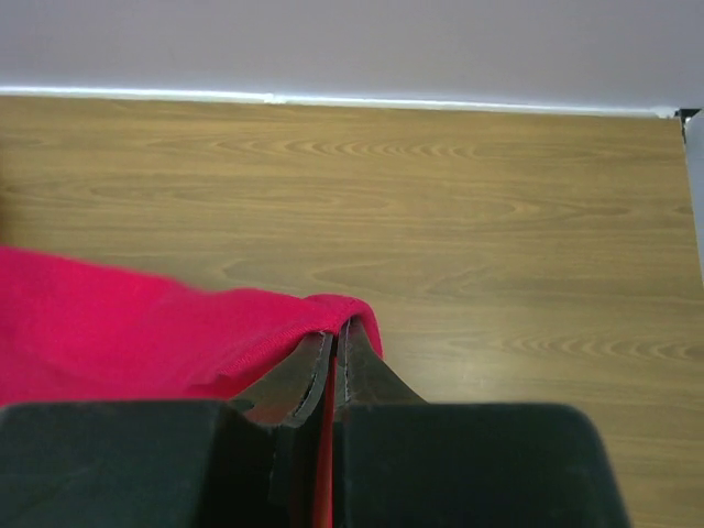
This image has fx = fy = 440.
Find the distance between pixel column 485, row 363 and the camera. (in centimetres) 47.1 cm
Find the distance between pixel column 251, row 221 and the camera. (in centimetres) 53.5 cm
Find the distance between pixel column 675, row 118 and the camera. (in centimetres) 54.8 cm
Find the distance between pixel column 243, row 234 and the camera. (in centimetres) 53.1 cm
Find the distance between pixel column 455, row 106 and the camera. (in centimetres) 56.8 cm
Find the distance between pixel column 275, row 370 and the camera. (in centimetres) 9.4 cm
